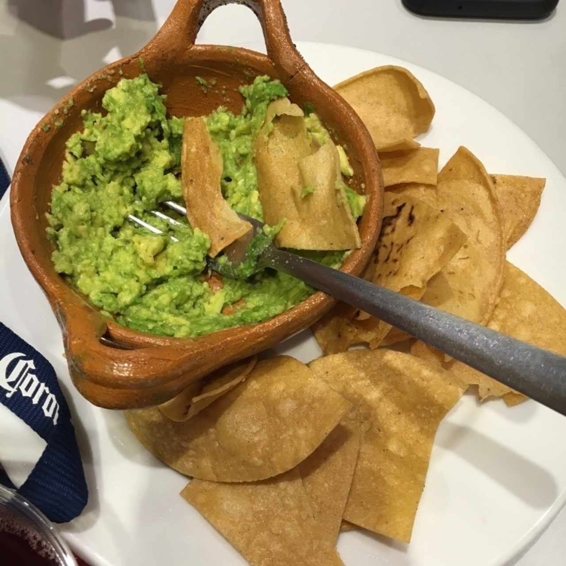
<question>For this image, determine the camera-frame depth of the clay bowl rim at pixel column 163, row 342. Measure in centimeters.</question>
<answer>I'd say 31.0 cm.</answer>
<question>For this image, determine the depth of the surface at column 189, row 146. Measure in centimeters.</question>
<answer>I'd say 35.0 cm.</answer>
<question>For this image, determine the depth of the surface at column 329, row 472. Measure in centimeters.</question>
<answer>I'd say 33.4 cm.</answer>
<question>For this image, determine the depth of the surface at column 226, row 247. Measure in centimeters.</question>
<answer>I'd say 34.4 cm.</answer>
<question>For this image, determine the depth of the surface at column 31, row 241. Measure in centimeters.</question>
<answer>I'd say 32.1 cm.</answer>
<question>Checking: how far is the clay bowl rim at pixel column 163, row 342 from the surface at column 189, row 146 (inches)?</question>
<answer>3.3 in or so.</answer>
